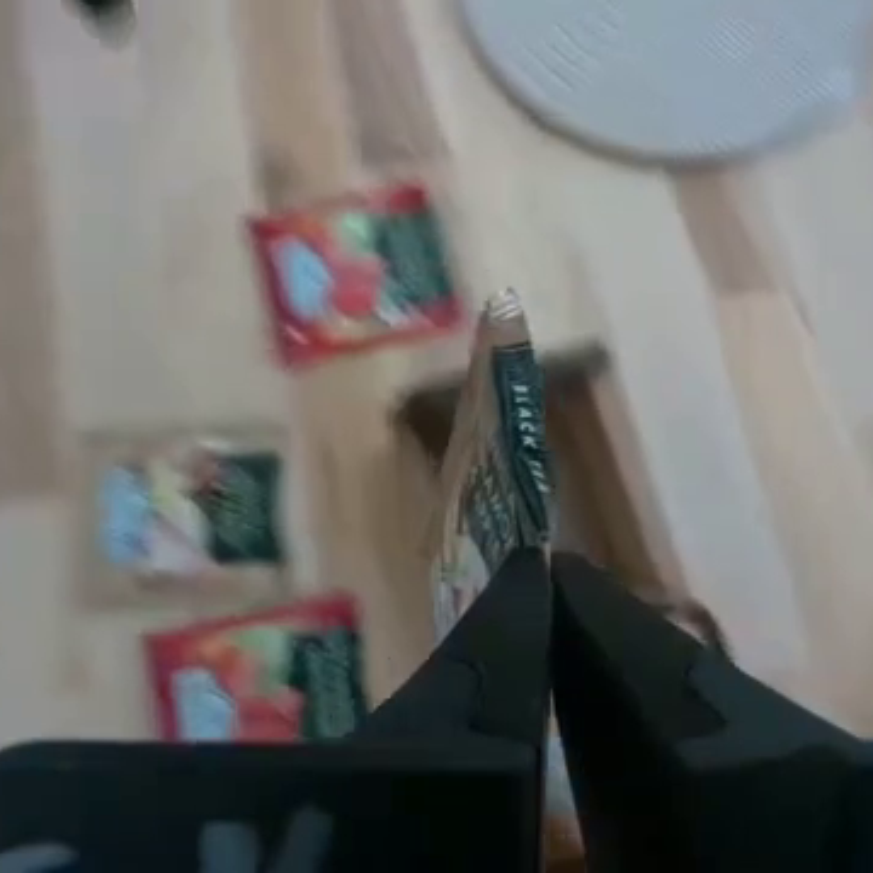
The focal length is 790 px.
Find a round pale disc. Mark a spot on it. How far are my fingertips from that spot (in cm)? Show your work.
Where the fingertips would meet: at (547, 576), depth ≈ 10.9 cm
Round pale disc: at (675, 81), depth ≈ 34.8 cm
Forward = object depth - fingertip depth = 34.8 - 10.9 = 23.9 cm
Right of the fingertips ≈ 8.0 cm
Down from the fingertips ≈ -17.9 cm
Distance = √(forward² + right² + down²) = √(23.9² + 8.0² + (-17.9)²) = 30.9 cm
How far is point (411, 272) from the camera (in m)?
0.320
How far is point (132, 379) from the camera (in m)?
0.303
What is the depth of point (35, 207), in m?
0.318
